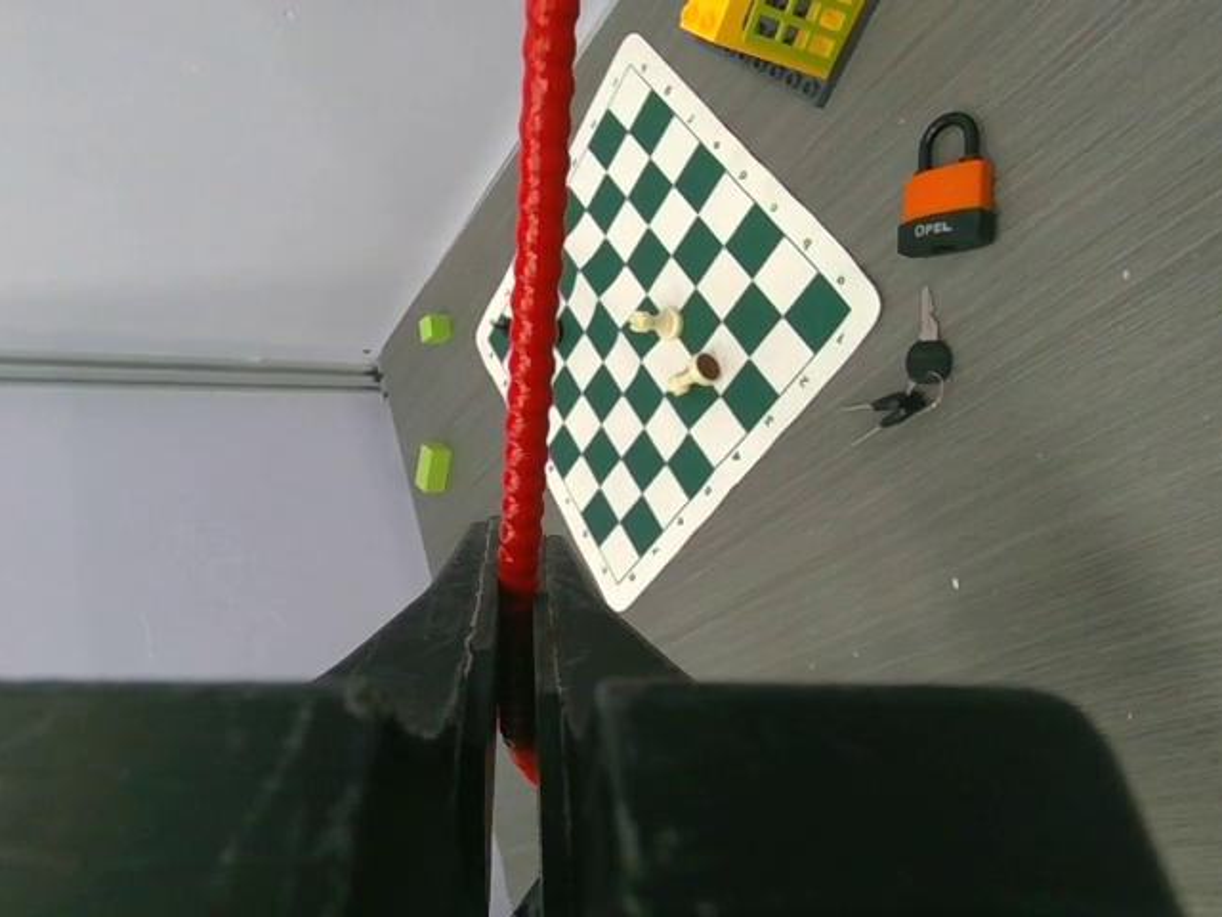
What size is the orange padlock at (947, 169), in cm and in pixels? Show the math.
Real span ~ 7.7 cm
Edge pixels: (947, 113), (947, 253)
Span in the image = 253 - 113 = 140 px
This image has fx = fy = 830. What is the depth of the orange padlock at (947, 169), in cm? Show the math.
Depth = focal length * real span / span in the image = 830 * 7.7 / 140 = 45.6 cm
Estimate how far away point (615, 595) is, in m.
0.685
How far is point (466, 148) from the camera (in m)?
0.796
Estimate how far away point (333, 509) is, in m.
1.024
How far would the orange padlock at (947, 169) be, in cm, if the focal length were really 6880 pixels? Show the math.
Depth = focal length * real span / span in the image = 6880 * 7.7 / 140 = 378.4 cm
